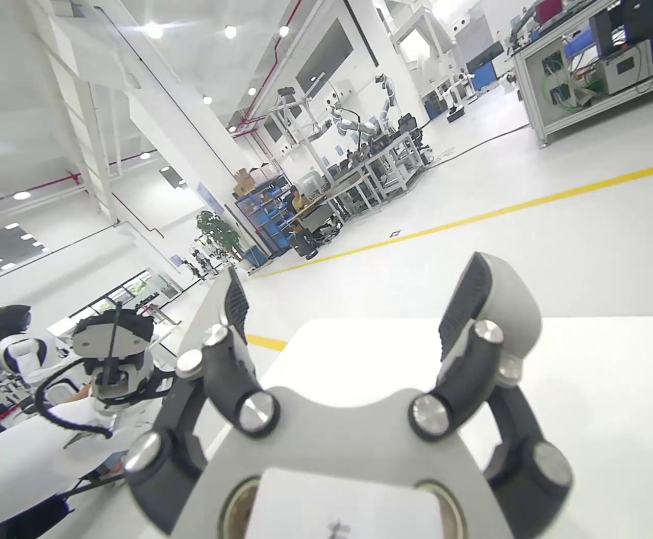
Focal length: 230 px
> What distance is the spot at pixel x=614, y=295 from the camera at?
~938 millimetres
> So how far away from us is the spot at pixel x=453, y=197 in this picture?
~2639 millimetres
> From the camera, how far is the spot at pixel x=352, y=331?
~595 millimetres
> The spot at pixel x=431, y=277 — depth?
~1710 millimetres
